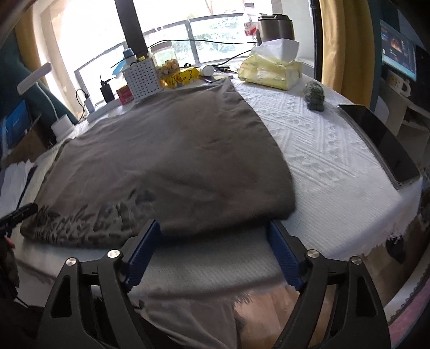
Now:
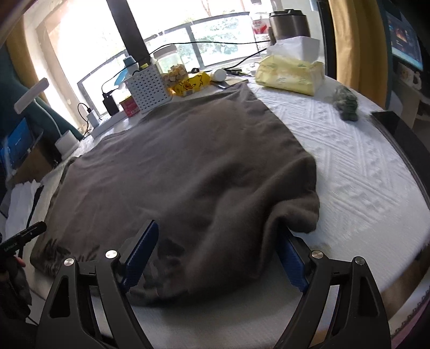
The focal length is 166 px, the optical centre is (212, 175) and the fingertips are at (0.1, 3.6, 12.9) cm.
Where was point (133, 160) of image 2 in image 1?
[124, 137]
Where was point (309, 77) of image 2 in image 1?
[284, 74]
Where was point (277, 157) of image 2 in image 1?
[241, 132]
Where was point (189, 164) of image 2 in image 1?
[169, 137]
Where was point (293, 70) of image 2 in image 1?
[270, 68]
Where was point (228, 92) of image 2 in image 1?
[212, 85]
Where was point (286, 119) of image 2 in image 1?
[257, 107]
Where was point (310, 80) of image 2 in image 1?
[284, 76]
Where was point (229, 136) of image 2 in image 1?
[204, 117]
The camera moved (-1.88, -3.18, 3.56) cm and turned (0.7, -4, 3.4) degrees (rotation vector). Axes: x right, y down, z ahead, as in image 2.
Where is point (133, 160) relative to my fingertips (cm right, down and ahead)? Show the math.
Same point in image 1: (124, 137)
Lens distortion: too large to triangulate
Depth by eye ≈ 23.1 cm
Right of the camera ≈ -11.9 cm
Down from the camera ≈ -2.2 cm
From the fingertips = (right, down, depth) − fingertips = (-11.9, -2.2, 23.1) − (0.1, 3.6, 12.9) = (-12.0, -5.8, 10.2) cm
Between the fingers? no
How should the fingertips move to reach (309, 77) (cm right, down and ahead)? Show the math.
Same point in image 1: (284, 74)
Lens distortion: too large to triangulate
Depth by eye ≈ 19.7 cm
Right of the camera ≈ 15.4 cm
Down from the camera ≈ -15.5 cm
From the fingertips = (right, down, depth) − fingertips = (15.4, -15.5, 19.7) − (0.1, 3.6, 12.9) = (15.3, -19.1, 6.8) cm
Between the fingers? no
